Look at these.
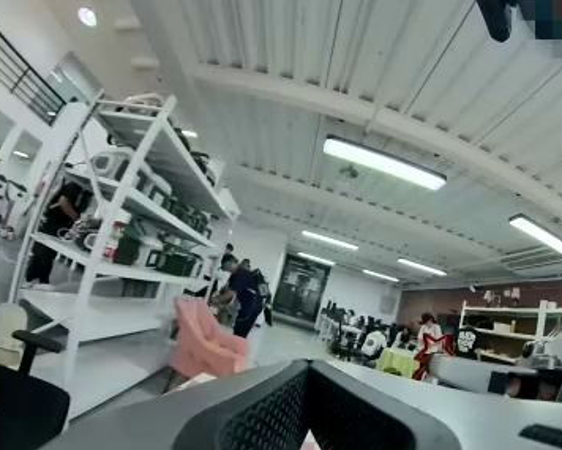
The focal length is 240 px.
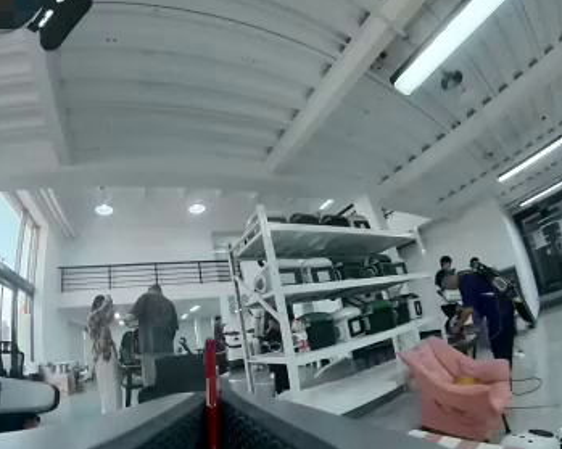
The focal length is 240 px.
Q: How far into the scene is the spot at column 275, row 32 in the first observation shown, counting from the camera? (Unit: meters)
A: approx. 1.60 metres
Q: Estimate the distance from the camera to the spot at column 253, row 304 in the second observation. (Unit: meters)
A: approx. 1.83 metres
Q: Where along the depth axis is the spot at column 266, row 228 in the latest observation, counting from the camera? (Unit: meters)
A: approx. 1.60 metres
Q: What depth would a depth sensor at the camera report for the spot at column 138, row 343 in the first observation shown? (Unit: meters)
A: approx. 2.24 metres
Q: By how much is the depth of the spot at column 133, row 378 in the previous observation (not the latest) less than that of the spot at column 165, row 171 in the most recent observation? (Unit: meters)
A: 0.50 metres
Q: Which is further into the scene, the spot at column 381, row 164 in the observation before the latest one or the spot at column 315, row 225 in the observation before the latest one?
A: the spot at column 315, row 225 in the observation before the latest one
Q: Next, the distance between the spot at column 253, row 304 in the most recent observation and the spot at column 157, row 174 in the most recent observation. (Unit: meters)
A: approx. 1.44 metres
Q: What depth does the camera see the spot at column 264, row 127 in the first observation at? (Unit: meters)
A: approx. 2.84 metres
